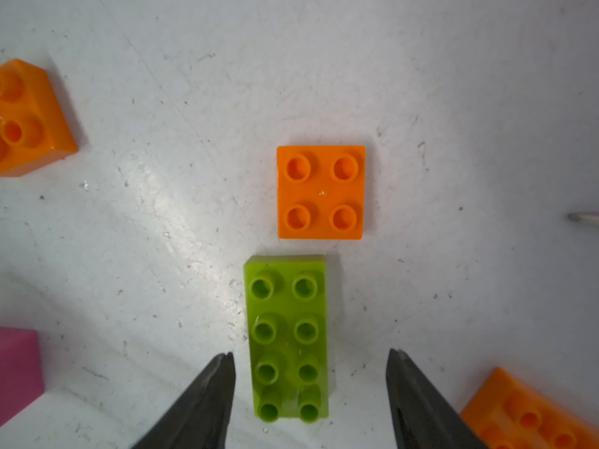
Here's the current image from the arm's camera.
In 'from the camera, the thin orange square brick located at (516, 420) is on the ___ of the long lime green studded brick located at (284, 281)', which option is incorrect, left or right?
left
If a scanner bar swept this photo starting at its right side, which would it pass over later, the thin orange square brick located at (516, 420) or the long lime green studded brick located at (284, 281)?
the long lime green studded brick
